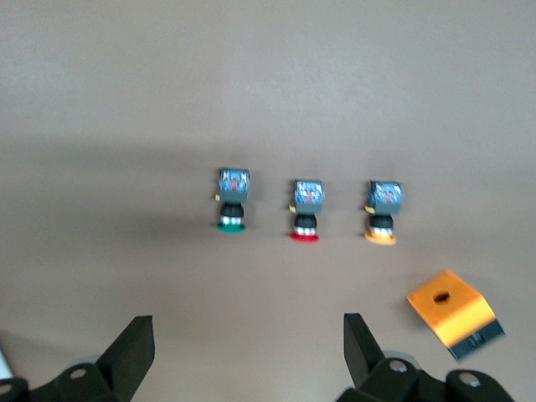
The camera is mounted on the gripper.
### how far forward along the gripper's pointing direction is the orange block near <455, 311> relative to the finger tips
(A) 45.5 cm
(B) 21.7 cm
B

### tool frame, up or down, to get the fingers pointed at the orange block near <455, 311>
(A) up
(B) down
B

